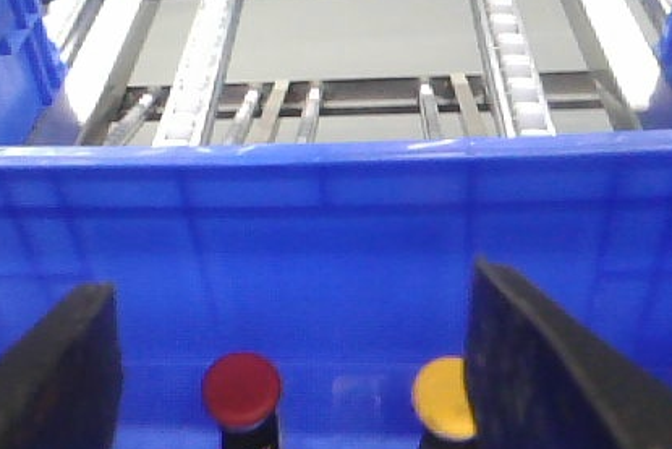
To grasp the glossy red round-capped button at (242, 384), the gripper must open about 1.5 inches.
